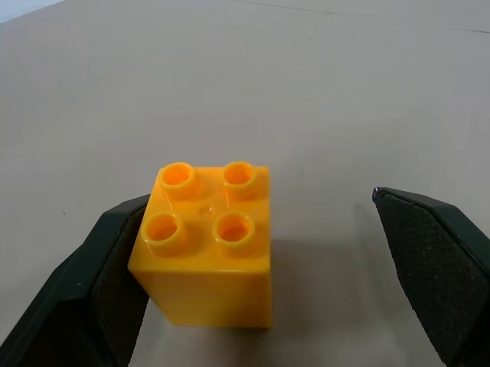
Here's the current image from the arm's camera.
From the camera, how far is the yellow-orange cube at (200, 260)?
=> Roughly 2.6 inches.
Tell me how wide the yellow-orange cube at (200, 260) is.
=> Roughly 1.2 inches.
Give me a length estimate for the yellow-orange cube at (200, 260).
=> Roughly 1.8 inches.
